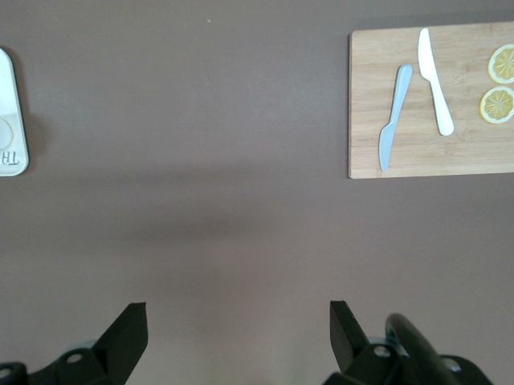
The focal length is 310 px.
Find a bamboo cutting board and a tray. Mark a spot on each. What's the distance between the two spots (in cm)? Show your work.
Bamboo cutting board: pixel (458, 152), depth ≈ 52.6 cm
Tray: pixel (12, 88), depth ≈ 52.4 cm
Difference across the image ≈ 76.7 cm
Depth difference = 52.6 - 52.4 = 0.2 cm
Straight-line distance = √(difference across the image² + depth difference²) = √(76.7² + 0.2²) = 76.7 cm
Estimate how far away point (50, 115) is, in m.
0.539
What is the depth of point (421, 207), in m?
0.558
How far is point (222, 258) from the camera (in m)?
0.587
